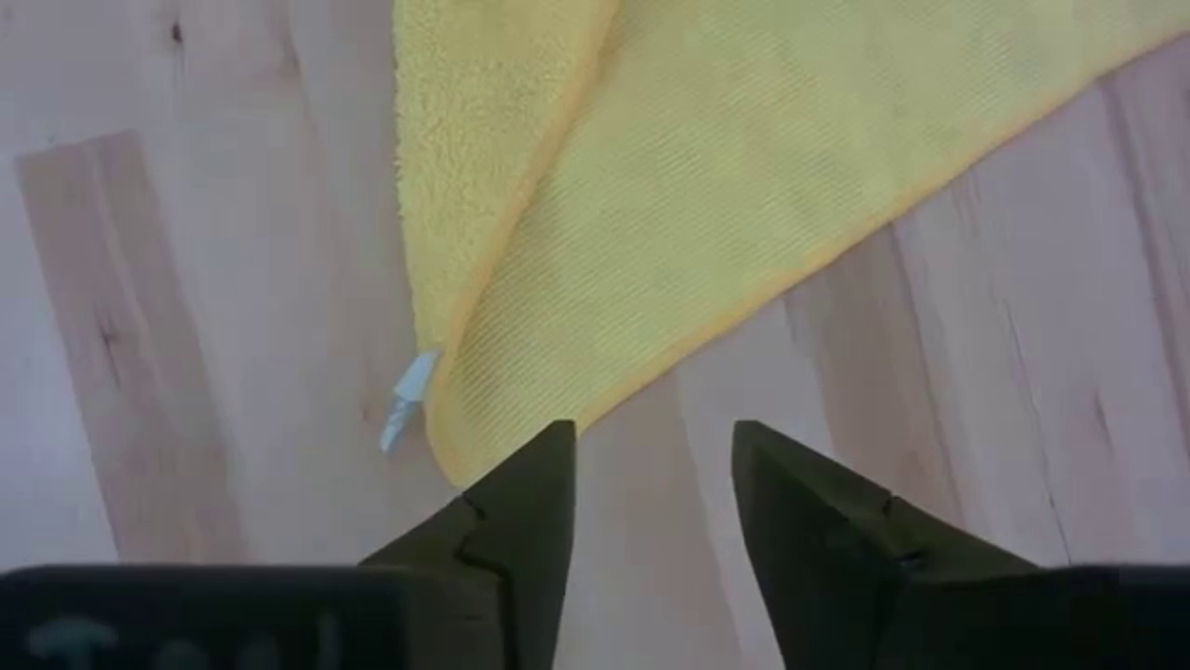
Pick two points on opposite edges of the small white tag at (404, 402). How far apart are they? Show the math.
Real span ≈ 3.3 cm
Edges: (381, 448), (429, 353)
Apparent span = sqrt((429 - 381)^2 + (448 - 353)^2) = 106 px
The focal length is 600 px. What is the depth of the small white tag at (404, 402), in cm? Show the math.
Distance = focal length * real span / apparent span = 600 * 3.3 / 106 = 18.7 cm
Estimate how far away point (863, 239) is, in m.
0.187
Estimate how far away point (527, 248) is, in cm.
18.5
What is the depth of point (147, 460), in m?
0.182
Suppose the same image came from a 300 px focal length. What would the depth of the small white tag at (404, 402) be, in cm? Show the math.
Distance = focal length * real span / apparent span = 300 * 3.3 / 106 = 9.3 cm
